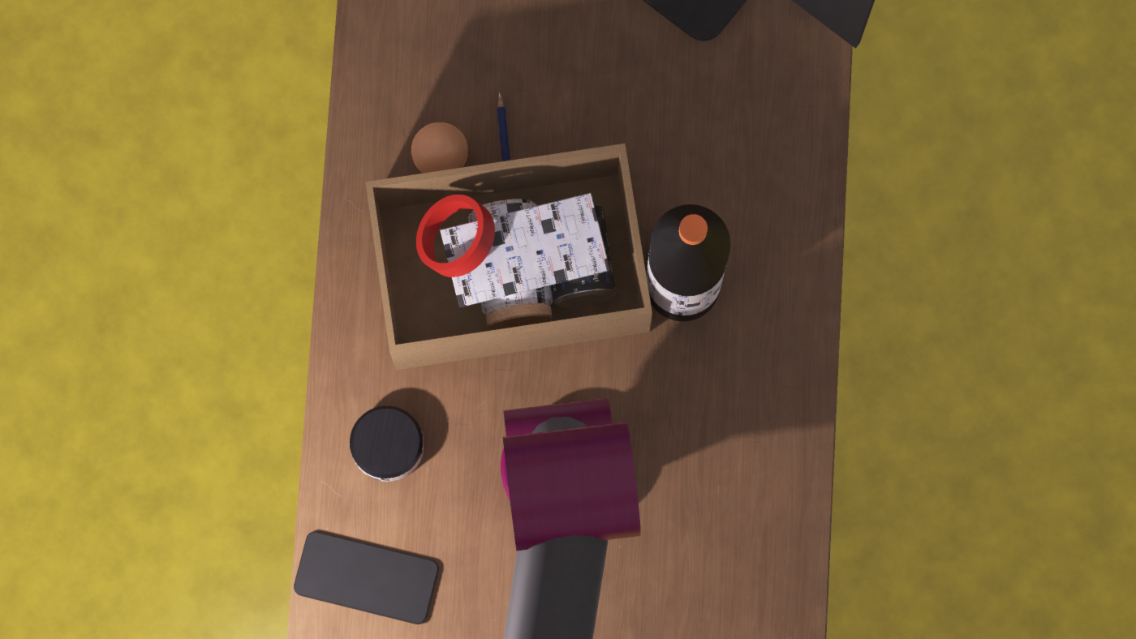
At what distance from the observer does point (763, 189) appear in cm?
336.4

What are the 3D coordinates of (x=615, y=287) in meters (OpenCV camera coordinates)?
(0.055, -0.037, 3.293)

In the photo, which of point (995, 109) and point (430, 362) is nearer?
point (430, 362)

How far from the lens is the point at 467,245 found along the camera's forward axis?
3.239m

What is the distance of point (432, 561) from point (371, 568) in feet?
0.235

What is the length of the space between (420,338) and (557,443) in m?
0.725

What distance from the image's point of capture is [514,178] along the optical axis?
3306mm

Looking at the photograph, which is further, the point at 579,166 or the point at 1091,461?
the point at 1091,461

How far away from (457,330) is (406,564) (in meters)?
0.281

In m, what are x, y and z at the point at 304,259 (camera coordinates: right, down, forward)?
(-0.395, -0.091, 4.260)

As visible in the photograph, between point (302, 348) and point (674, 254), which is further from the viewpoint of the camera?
point (302, 348)

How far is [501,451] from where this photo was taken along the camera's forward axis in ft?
10.850

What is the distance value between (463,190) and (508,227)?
0.110 m

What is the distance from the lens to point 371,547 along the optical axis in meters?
3.278

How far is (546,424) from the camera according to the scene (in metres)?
3.047

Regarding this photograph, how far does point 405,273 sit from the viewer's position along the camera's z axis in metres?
3.343

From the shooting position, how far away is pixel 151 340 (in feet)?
13.903

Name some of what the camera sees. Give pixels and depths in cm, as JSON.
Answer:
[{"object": "bottle", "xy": [686, 262], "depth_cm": 307.9}, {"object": "can", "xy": [386, 443], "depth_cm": 327.4}]
